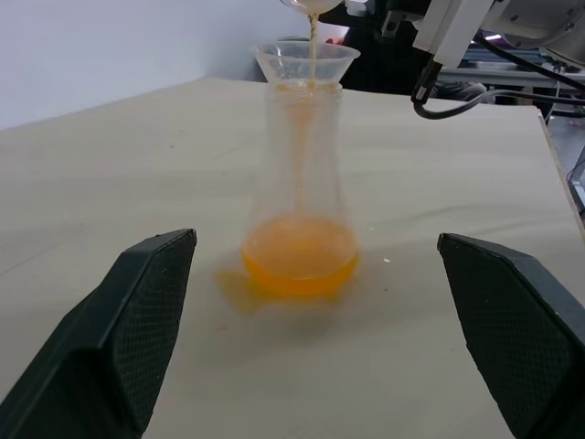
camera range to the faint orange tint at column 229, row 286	234 mm.
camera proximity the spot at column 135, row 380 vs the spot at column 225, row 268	The spot at column 135, row 380.
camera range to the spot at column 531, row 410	65 mm.
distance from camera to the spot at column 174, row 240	85 mm.
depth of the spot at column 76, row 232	293 mm.
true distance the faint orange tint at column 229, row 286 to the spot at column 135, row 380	170 mm.
